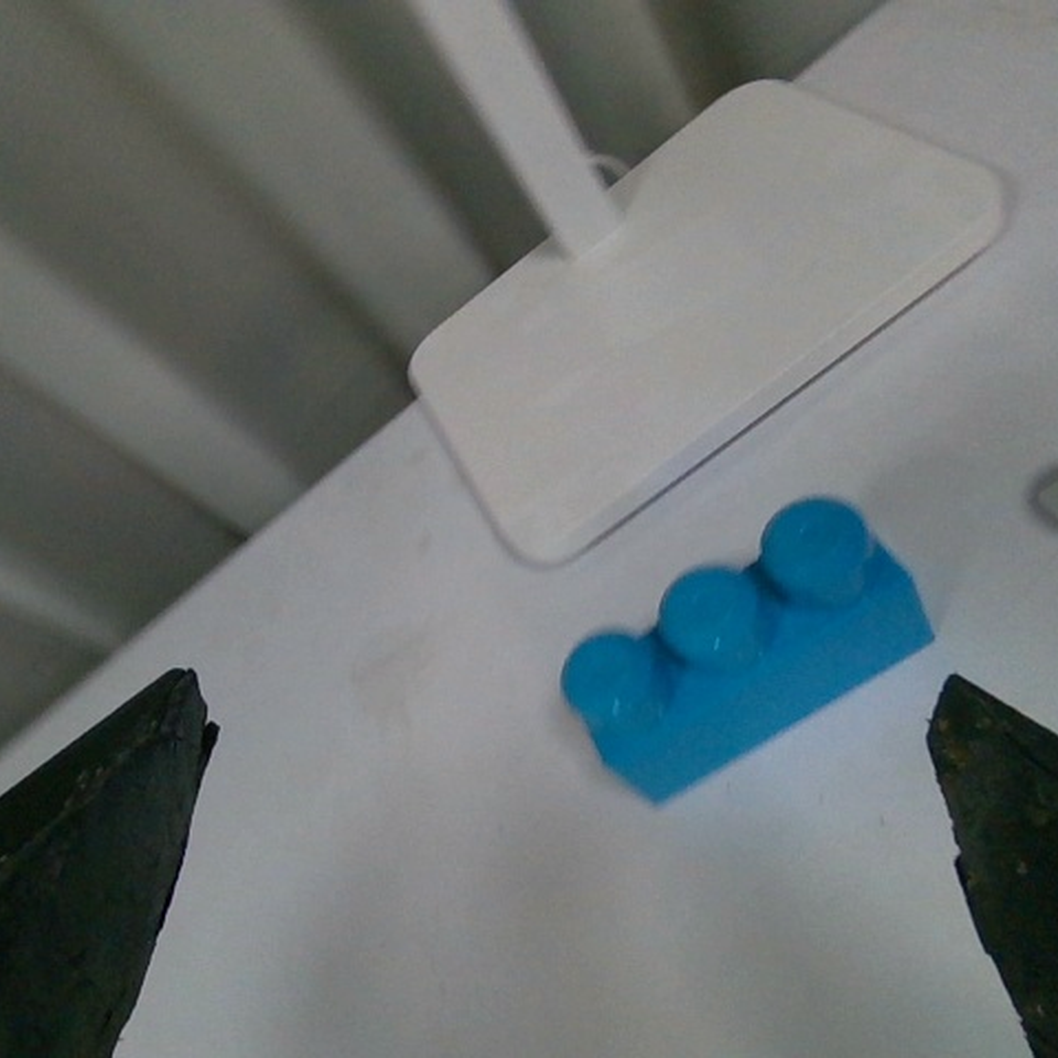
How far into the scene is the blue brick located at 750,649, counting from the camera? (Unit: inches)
9.2 in or so.

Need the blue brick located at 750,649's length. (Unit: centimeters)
close to 9.5 cm

